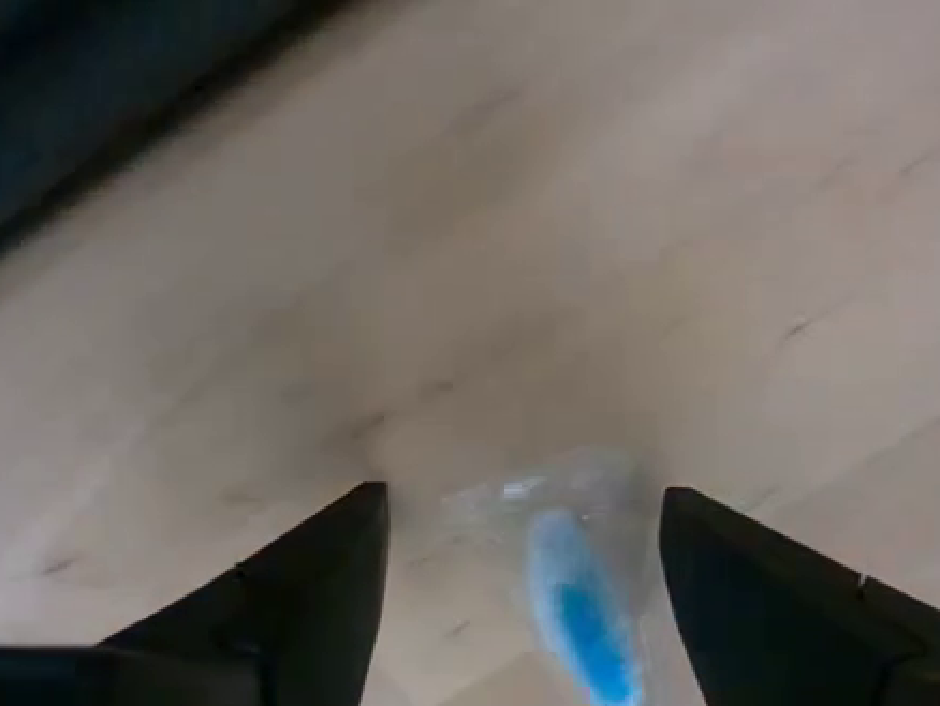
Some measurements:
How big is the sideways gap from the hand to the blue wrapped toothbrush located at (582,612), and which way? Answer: 11 millimeters right
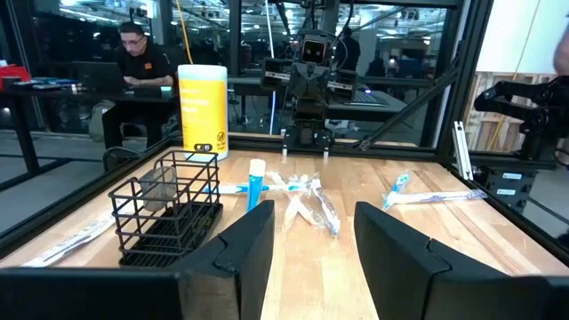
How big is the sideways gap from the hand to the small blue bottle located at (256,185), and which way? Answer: 58 millimeters left
